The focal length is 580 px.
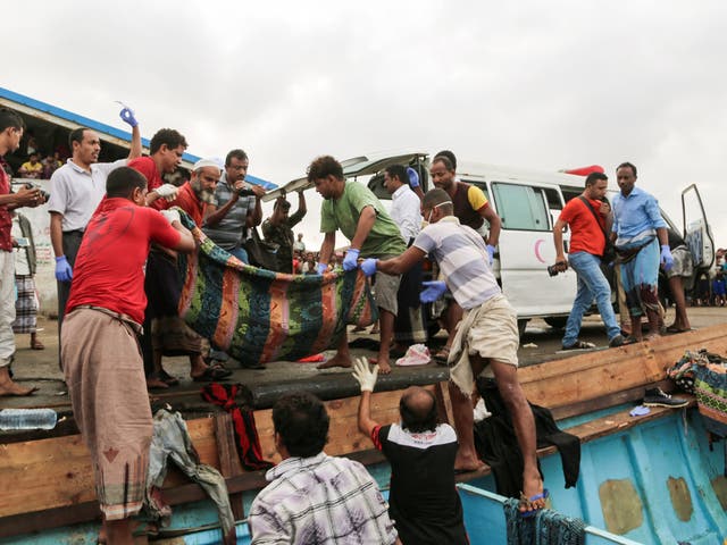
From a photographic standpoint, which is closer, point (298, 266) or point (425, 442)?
point (425, 442)

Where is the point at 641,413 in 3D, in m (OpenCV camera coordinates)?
(2.30, 1.17, 4.77)

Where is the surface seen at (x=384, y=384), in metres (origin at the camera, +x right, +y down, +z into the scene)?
(0.14, 0.74, 3.82)

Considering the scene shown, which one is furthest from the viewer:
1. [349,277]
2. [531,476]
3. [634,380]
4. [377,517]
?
[634,380]

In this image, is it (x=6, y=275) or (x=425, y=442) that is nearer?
(x=425, y=442)

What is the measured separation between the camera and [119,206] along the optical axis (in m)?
2.62

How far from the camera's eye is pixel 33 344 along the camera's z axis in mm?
6219

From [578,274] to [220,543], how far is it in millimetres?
4537

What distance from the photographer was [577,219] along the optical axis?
5945 millimetres

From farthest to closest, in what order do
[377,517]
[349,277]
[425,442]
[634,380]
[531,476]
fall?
[634,380], [349,277], [531,476], [425,442], [377,517]

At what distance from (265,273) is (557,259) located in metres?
3.42

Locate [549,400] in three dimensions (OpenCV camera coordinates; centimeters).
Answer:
(146, 100, 452)

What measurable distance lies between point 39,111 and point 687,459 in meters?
10.1

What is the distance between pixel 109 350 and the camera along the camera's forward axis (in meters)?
2.42

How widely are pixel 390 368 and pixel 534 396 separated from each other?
1123 millimetres

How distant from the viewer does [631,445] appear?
4.59m

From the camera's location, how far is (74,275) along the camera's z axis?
2564 millimetres

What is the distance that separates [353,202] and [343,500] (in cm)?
272

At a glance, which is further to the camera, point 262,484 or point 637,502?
point 637,502

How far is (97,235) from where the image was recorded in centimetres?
254

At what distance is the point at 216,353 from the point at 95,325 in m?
2.30

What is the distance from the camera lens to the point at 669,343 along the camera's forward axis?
19.0 ft

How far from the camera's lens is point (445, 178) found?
4.93m
